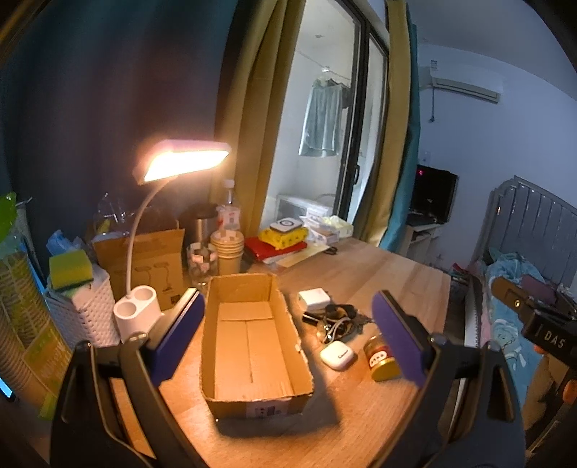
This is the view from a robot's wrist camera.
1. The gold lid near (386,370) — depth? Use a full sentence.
The gold lid near (386,370) has a depth from the camera of 25.9 cm.
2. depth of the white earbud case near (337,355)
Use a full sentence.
The camera is separated from the white earbud case near (337,355) by 30.5 cm.
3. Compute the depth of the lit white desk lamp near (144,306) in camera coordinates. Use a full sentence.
Looking through the camera, the lit white desk lamp near (144,306) is about 27.5 cm away.
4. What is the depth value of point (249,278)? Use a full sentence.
Along the camera's viewing axis, point (249,278) is 42.3 cm out.
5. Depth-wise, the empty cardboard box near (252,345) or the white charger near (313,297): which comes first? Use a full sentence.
Of the empty cardboard box near (252,345) and the white charger near (313,297), the lower depth value goes to the empty cardboard box.
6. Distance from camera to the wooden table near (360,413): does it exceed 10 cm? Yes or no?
Yes.
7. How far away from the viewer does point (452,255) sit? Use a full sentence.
Seen from the camera, point (452,255) lies at a depth of 181.6 cm.
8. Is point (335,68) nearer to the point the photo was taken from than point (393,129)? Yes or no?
No.
